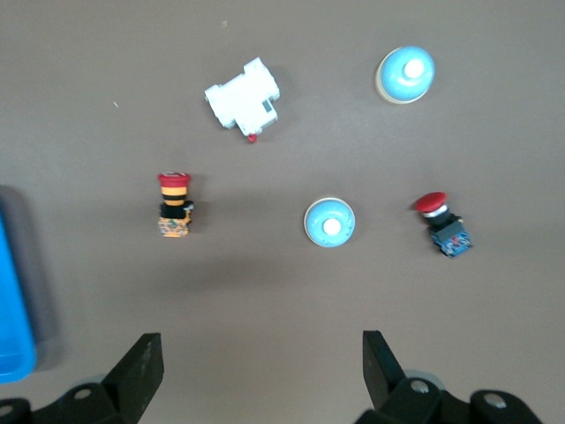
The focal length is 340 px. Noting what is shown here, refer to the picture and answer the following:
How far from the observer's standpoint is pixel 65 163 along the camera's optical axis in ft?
1.43

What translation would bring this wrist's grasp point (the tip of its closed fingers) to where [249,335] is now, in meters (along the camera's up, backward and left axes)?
(-0.108, -0.307, 0.037)

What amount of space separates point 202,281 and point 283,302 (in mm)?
113

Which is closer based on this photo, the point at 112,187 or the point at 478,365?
the point at 112,187

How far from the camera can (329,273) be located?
1.492ft

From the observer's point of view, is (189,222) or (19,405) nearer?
(19,405)

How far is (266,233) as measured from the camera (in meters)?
0.45

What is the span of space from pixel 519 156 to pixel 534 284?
17.3cm

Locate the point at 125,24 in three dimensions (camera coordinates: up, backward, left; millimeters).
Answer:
(229, -409, 192)

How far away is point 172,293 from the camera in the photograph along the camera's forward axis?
0.46 meters

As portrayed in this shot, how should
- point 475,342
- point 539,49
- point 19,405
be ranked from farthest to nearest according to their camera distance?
point 475,342
point 539,49
point 19,405

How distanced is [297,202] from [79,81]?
1.020 ft

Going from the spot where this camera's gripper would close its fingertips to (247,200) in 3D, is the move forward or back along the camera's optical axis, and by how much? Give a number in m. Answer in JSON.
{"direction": "forward", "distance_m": 0.278}

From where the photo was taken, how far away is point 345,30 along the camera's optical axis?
407 millimetres

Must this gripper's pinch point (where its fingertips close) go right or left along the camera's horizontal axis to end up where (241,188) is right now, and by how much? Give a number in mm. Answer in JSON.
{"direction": "left", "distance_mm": 44}

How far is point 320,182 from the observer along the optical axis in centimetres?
43.6

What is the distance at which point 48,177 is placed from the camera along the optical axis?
440 mm

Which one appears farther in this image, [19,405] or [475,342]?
[475,342]

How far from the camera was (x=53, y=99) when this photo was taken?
425 mm

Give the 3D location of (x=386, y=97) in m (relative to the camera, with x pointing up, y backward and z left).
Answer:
(0.141, -0.416, -0.124)

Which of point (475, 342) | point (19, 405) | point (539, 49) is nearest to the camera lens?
point (19, 405)

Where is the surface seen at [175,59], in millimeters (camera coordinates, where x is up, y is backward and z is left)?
(188, -415, 133)

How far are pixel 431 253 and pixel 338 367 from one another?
203 mm

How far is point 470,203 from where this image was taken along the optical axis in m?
0.44

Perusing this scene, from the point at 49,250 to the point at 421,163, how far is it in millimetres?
502

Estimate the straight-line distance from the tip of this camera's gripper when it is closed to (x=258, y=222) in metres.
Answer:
0.29

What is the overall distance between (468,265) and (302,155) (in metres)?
0.26
